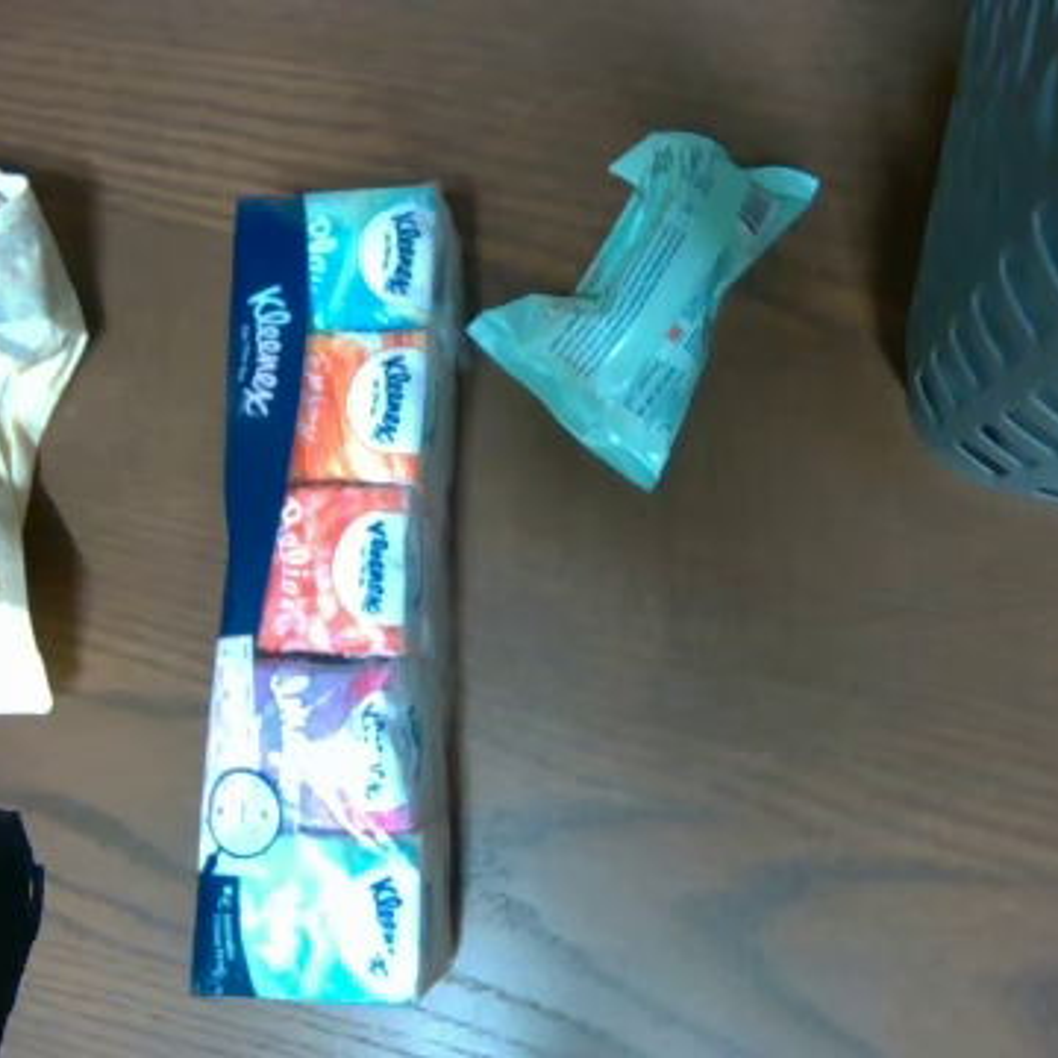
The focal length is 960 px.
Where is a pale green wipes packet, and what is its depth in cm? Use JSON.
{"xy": [603, 348], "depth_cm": 33.2}
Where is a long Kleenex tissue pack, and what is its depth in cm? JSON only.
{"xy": [321, 891], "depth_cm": 29.2}
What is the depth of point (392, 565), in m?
0.30
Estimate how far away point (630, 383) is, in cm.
33.5
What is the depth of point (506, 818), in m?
0.34
